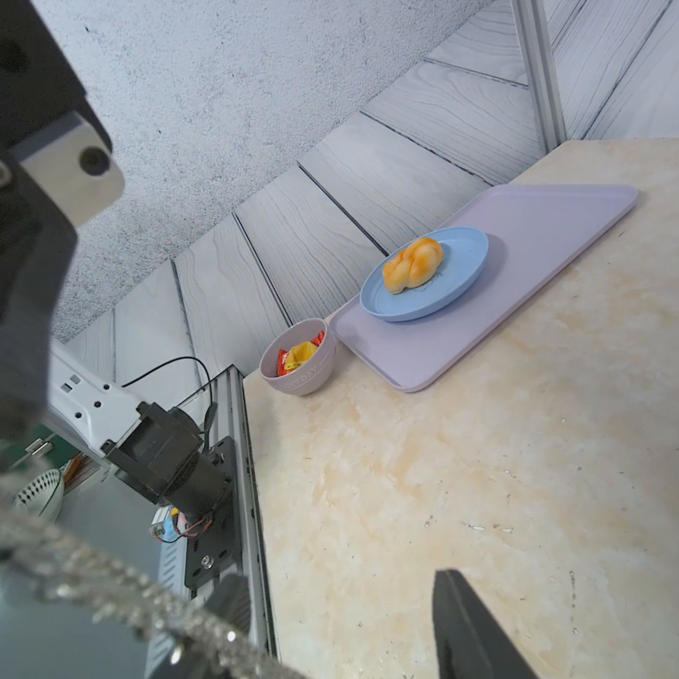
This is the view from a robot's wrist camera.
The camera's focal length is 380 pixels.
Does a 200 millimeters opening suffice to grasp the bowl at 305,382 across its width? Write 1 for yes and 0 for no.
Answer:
1
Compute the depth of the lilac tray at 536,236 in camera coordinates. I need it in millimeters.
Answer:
503
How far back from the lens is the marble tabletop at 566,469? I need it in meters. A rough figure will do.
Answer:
0.29
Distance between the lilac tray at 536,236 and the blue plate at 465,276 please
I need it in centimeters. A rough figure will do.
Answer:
11
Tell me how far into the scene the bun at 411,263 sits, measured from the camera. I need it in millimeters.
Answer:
556
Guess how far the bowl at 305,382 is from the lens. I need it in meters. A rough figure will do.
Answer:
0.51
